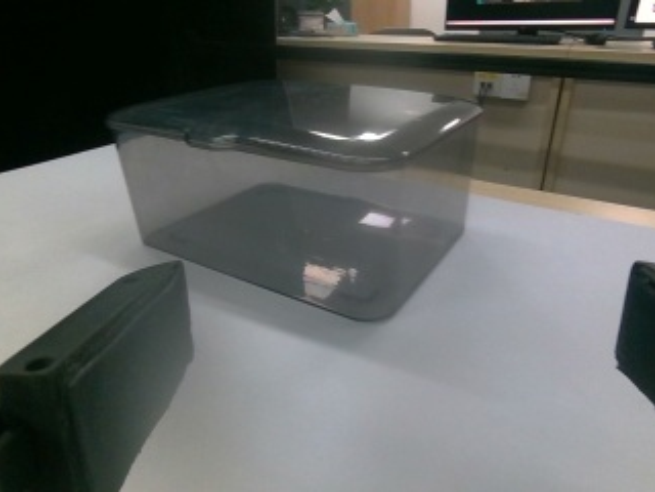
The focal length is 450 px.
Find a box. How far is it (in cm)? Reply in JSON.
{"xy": [299, 179], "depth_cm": 24.7}
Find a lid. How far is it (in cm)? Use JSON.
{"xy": [351, 128], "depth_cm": 25.8}
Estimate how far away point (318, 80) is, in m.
1.70
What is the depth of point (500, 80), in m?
1.37
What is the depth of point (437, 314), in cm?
27.5
